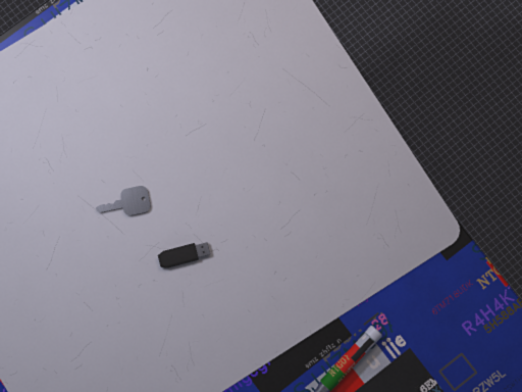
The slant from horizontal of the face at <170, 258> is 1°.
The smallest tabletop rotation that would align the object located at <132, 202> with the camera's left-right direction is 12°.
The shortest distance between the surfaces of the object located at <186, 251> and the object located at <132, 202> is 4.1 cm.
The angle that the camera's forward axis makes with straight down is 6°.
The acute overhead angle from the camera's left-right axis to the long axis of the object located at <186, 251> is 15°.
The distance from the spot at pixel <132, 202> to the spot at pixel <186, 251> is 7.1 cm.
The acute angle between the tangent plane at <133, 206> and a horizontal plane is 0°.
